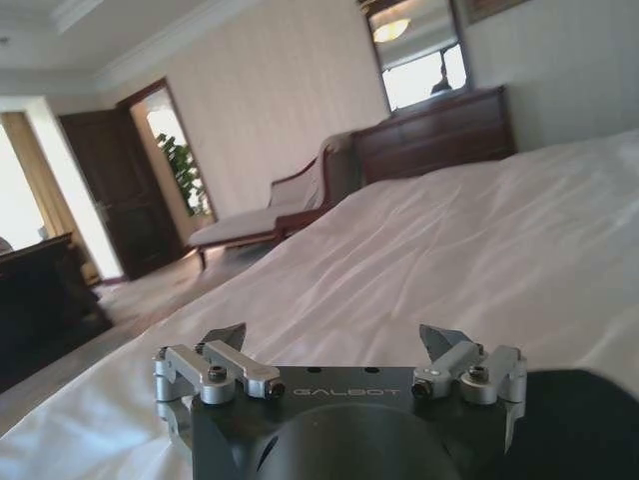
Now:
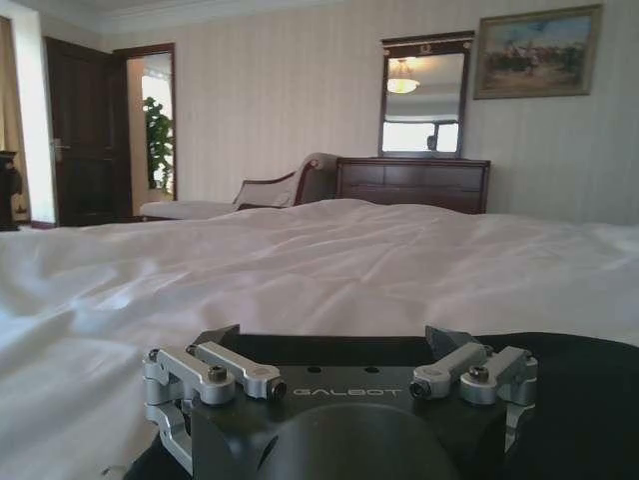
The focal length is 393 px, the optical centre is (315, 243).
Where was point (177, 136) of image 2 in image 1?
[197, 160]
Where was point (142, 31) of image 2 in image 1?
[133, 76]
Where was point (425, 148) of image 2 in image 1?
[434, 92]
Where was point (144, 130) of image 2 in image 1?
[166, 165]
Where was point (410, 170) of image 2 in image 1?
[426, 120]
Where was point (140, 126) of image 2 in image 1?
[162, 163]
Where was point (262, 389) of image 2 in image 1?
moved
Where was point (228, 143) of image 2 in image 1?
[245, 152]
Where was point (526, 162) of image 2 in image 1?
[544, 69]
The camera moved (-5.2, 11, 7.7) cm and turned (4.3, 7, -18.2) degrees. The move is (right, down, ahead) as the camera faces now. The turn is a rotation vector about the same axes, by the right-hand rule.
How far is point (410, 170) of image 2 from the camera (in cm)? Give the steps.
In image 1: (426, 120)
Lens distortion: small
Without the rotation = (426, 120) rotated by (-4.3, -7, 18.2) degrees = (401, 186)
Shift in y = 186 - 170 = 16 px
Pixels from centre = 186 - 243 = -57 px
Depth = (focal length × move down - pixels from centre × move ahead) / shift = (393 × 11 - (-57) × 7.7) / 16 = (4323 - (-438.9)) / 16 = 4761.9 / 16 = 297.6 cm
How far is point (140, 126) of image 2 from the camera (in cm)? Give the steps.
In image 1: (162, 163)
Lens distortion: small
Without the rotation = (162, 163) rotated by (-4.3, -7, 18.2) degrees = (138, 137)
Shift in y = 137 - 126 = 11 px
Pixels from centre = 137 - 243 = -106 px
Depth = (focal length × move down - pixels from centre × move ahead) / shift = (393 × 11 - (-106) × 7.7) / 11 = (4323 - (-816.2)) / 11 = 5139.2 / 11 = 467.2 cm
